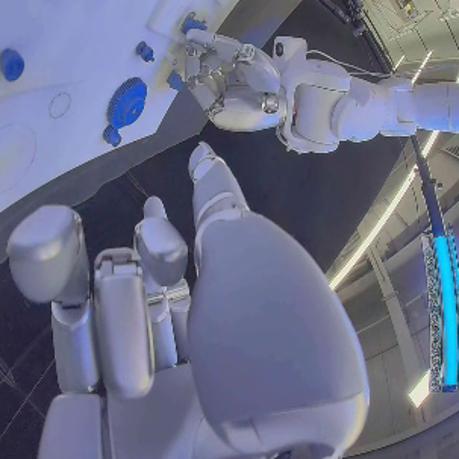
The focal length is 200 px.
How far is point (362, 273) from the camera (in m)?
2.597
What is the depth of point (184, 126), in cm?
55.4
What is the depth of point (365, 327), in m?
2.118
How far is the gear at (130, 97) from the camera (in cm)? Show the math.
Real size ≈ 5.8 cm
Endpoints: (115, 127), (140, 78)
Size in pixels = √((140 - 115)² + (127 - 78)²) = 55 px
Distance from the camera = focal length × real size / size in pixels = 200 × 5.8 / 55 = 21.1 cm
